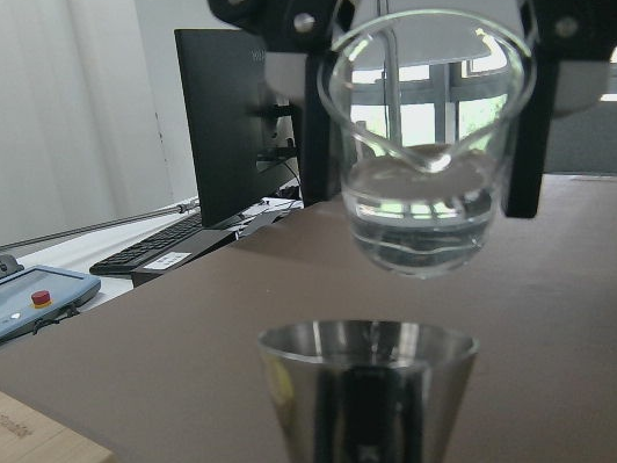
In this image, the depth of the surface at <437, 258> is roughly 14.6 centimetres.
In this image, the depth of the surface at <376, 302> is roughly 64.5 centimetres.
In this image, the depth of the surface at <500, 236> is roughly 81.5 centimetres.
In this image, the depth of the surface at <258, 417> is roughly 45.9 centimetres.
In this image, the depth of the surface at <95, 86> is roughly 242.8 centimetres.
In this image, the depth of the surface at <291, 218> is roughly 103.2 centimetres.
